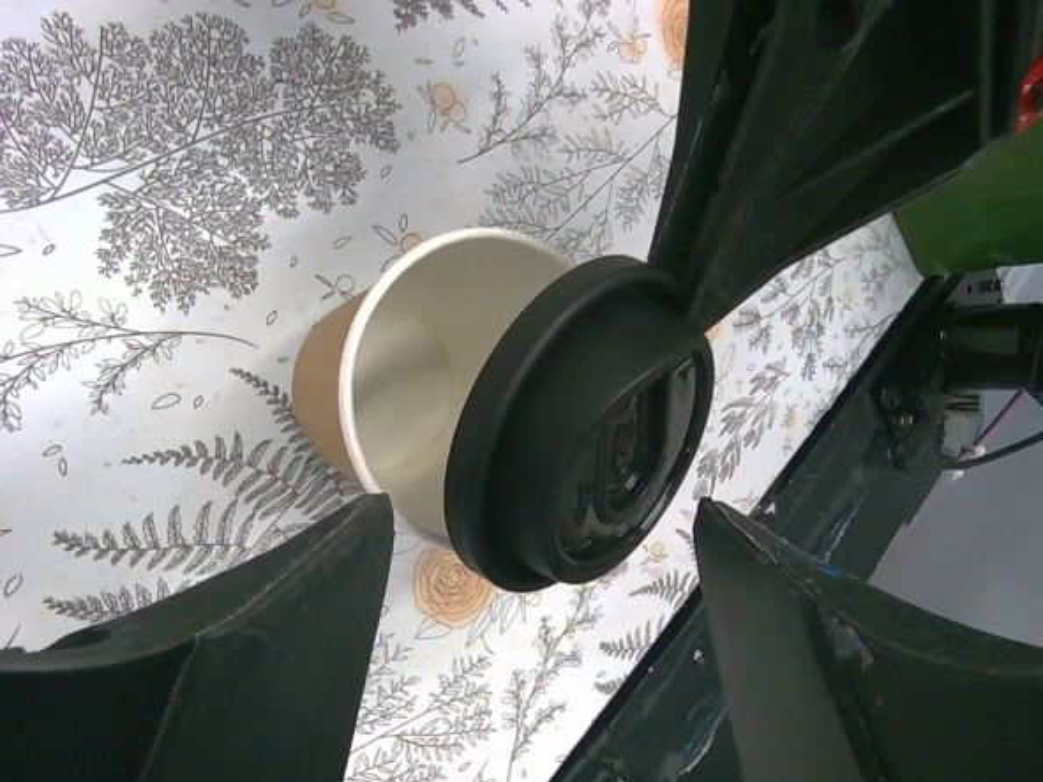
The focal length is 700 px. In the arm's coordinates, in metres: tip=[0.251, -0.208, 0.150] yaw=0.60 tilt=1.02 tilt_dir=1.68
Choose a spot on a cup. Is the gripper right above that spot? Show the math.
Cup: pixel (383, 375)
Where the gripper would land: (542, 513)
Gap right in the image: about 0.020 m (measured parallel to the ground, though from here the point appears left of the landing spot)
Gap up in the image: about 0.036 m
Image right, in the arm's axes = (cos(yaw), sin(yaw)) = (cos(0.60), sin(0.60)) = (0.825, 0.565)
Image up, in the arm's axes = (-sin(yaw), cos(yaw)) = (-0.565, 0.825)
Move = gap right * image right + gap up * image up = 0.020 * (0.825, 0.565) + 0.036 * (-0.565, 0.825) = (-0.004, 0.041) m
New position = tip + move = (0.251, -0.208) + (-0.004, 0.041) = (0.247, -0.167) m
Length of the move = sqrt((-0.004)^2 + 0.041^2) = 0.041 m
Lined up (within 0.02 m)? 0.041 >= 0.02, so no
